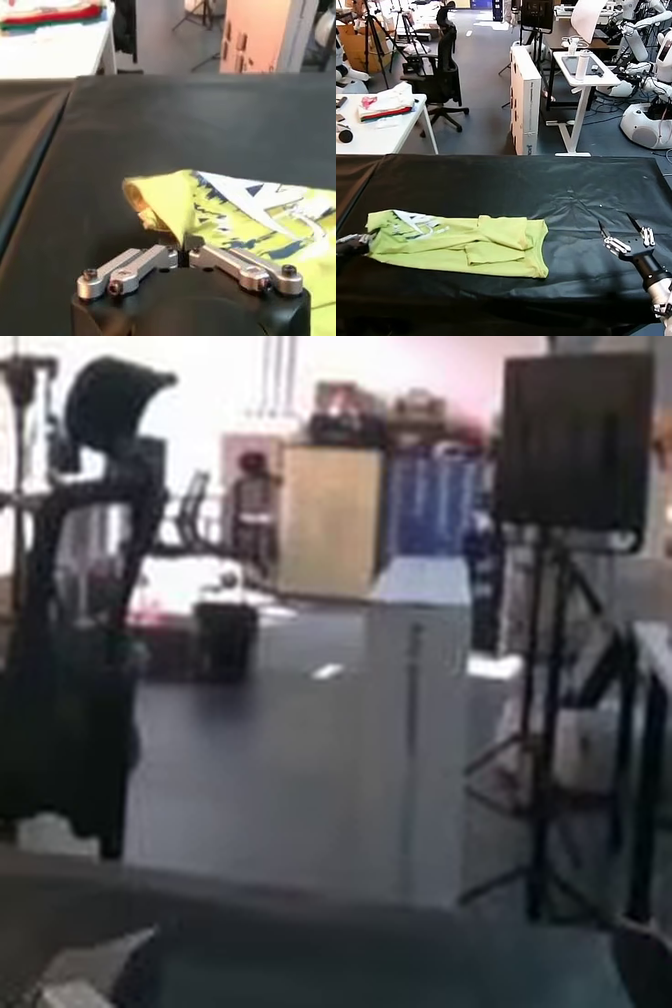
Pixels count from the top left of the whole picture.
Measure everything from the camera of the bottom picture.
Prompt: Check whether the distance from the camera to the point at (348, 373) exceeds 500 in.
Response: No

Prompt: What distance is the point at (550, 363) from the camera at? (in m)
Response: Somewhere near 2.287 m.

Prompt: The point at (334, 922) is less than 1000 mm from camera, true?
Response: Yes

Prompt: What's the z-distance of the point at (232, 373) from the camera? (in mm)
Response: Roughly 7859 mm.

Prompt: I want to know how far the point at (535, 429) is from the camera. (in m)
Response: Estimated at 2.309 m.

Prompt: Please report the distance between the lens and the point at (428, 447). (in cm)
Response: Looks like 786.0 cm.

